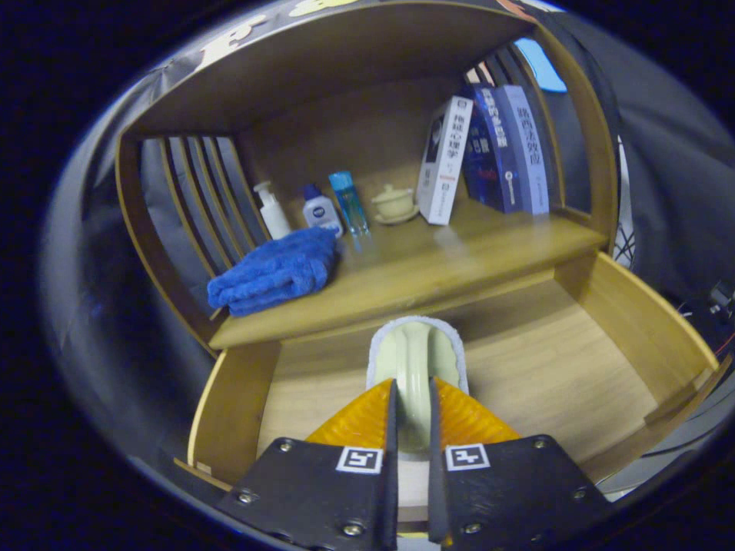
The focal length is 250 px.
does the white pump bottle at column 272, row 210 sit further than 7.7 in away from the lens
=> yes
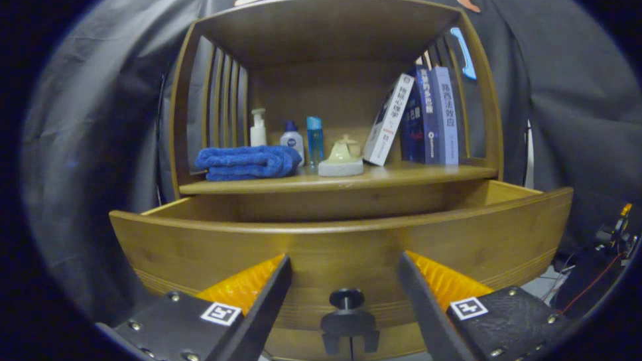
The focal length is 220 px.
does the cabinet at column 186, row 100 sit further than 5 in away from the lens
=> yes
